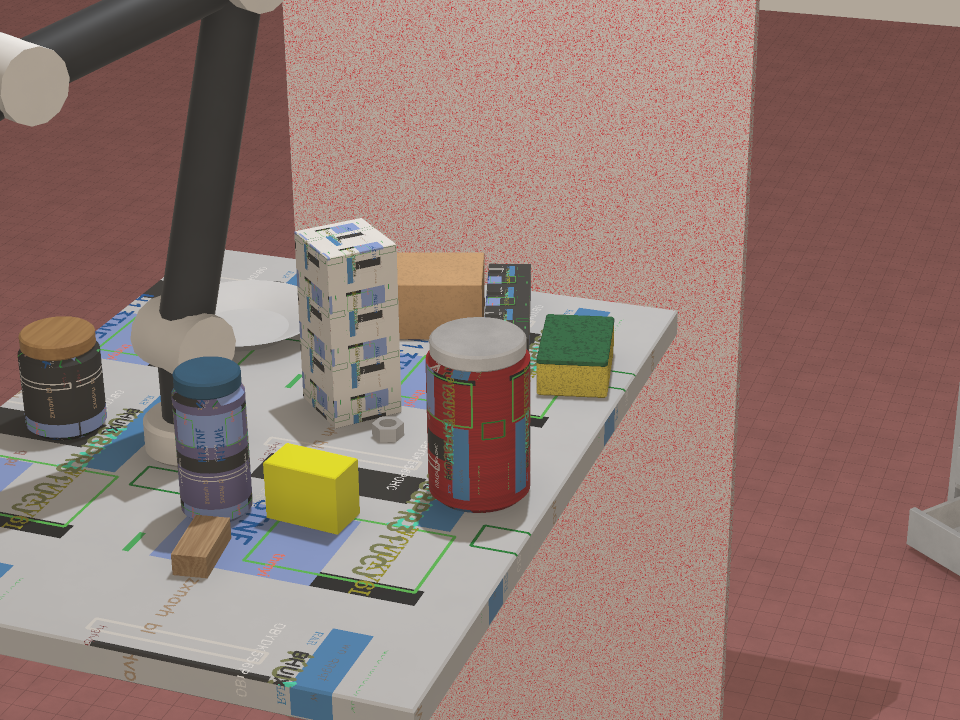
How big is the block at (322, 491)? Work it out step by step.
Actual span: about 8.1 cm
Edge pixels: (264, 478), (358, 499)
Span in pixels = sqrt((358 - 264)^2 + (499 - 478)^2) = 96 px
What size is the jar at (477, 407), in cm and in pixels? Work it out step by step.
Actual span: about 16.7 cm
Edge pixels: (477, 317), (477, 512)
Span in pixels = 512 - 317 = 195 px
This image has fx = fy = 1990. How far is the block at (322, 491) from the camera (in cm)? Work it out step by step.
Depth = focal length * actual span / span in pixels = 1990 * 8.1 / 96 = 167.9 cm
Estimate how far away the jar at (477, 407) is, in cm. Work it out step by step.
Depth = focal length * actual span / span in pixels = 1990 * 16.7 / 195 = 170.4 cm
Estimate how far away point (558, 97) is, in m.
2.328
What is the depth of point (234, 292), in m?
2.109
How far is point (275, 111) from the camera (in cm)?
547.4
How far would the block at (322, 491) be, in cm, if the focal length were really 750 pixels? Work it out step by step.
Depth = focal length * actual span / span in pixels = 750 * 8.1 / 96 = 63.3 cm
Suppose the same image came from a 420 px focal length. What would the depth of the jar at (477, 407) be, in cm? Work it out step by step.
Depth = focal length * actual span / span in pixels = 420 * 16.7 / 195 = 36.0 cm
